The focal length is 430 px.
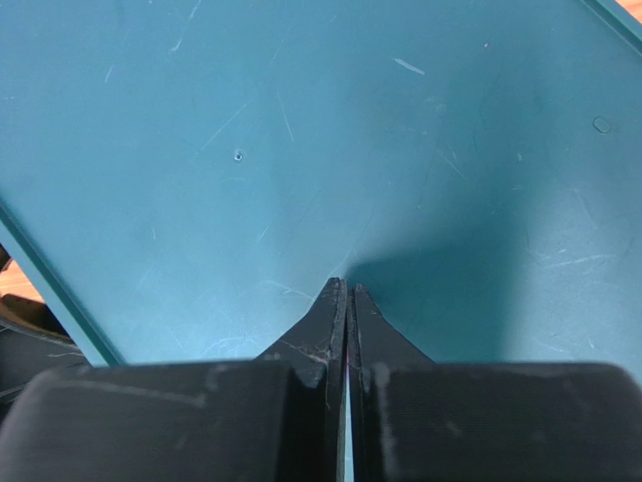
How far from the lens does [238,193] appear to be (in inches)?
6.44

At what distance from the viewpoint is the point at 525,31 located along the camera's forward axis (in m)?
0.12

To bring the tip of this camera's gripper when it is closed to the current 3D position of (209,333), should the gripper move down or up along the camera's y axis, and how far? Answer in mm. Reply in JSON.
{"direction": "down", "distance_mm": 20}

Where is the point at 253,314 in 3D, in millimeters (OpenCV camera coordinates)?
(-25, 28, 166)

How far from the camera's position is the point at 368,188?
0.476ft

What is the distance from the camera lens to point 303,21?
0.487 feet

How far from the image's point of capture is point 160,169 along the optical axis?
0.17m

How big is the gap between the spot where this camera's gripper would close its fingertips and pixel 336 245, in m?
0.02

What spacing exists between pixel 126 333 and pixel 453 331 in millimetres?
137

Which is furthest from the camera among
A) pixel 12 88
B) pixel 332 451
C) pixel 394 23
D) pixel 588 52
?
pixel 12 88

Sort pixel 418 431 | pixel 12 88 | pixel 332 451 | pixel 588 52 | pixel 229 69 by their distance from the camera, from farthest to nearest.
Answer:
pixel 12 88, pixel 229 69, pixel 588 52, pixel 332 451, pixel 418 431

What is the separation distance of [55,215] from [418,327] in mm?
163

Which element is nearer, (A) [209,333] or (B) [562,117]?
(B) [562,117]

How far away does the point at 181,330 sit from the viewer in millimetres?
179

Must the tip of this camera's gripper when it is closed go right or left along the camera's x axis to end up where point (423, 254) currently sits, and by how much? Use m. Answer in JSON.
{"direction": "right", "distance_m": 0.022}

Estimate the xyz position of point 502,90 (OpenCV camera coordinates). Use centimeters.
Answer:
(5.5, -4.6, 12.6)

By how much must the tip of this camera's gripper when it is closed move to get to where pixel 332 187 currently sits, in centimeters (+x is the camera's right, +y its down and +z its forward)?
(-0.7, -3.5, 0.1)

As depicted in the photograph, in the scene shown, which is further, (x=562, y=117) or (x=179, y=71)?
(x=179, y=71)

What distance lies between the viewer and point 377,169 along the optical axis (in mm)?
143

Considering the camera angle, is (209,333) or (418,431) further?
(209,333)

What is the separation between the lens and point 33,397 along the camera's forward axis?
34mm

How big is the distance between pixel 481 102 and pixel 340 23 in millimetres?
55

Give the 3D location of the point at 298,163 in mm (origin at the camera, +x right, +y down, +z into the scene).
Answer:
(-8, -28, 153)

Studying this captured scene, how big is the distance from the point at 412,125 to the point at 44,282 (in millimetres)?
172

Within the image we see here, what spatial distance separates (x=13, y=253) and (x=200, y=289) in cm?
9.7

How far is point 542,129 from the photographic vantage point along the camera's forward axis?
12.3 cm
